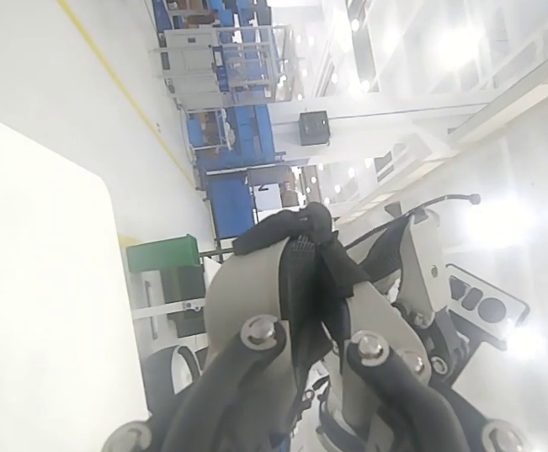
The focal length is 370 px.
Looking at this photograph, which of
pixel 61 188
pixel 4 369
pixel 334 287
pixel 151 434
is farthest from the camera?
pixel 61 188

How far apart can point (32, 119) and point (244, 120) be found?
3.664 m

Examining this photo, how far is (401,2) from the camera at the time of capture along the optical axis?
18.553 ft

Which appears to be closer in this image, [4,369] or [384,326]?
[384,326]

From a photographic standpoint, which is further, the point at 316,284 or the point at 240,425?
the point at 316,284

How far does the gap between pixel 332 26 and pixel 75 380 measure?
24.049ft

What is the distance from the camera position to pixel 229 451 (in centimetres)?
7.9

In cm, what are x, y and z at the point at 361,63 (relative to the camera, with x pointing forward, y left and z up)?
(649.8, -158.3, 275.4)

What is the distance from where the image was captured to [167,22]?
5465mm

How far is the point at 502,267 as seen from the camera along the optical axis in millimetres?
3982

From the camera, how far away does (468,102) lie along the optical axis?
414.4 cm

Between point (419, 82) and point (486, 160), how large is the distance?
5.958ft

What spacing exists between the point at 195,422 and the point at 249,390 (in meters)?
0.015

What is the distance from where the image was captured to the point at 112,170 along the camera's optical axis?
2.886m

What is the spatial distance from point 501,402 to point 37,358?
215.81 inches

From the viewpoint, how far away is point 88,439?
0.502m

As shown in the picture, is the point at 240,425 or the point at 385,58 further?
the point at 385,58

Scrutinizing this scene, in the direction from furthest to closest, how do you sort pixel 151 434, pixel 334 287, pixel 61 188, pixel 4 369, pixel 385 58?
1. pixel 385 58
2. pixel 61 188
3. pixel 4 369
4. pixel 334 287
5. pixel 151 434

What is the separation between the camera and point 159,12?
5362 millimetres

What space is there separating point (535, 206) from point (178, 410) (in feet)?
13.825

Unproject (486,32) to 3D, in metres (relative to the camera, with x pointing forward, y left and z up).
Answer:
(4.084, -2.428, 2.163)

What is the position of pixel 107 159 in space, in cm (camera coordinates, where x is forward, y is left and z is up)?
(282.7, 110.3, 43.7)

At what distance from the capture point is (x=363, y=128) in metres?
4.890
